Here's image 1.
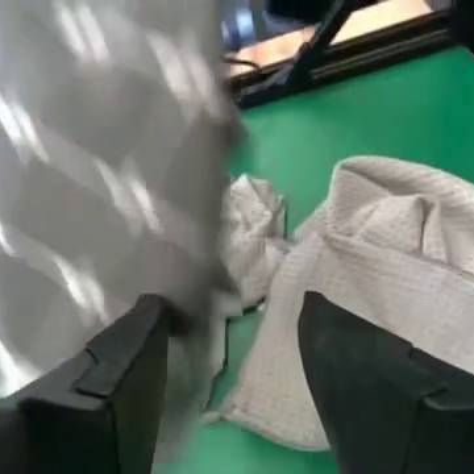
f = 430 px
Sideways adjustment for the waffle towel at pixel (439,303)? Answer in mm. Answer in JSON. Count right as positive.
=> {"right_mm": 171}
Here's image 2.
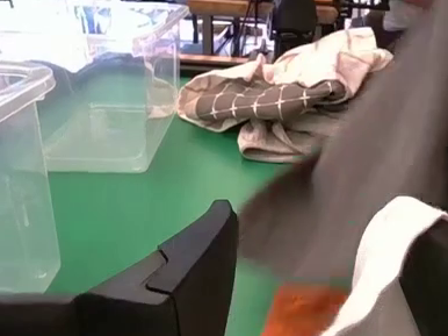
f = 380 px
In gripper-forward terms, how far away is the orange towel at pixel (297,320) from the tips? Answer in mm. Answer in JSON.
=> {"value_mm": 105}
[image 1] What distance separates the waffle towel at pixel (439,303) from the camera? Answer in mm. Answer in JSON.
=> {"value_mm": 312}
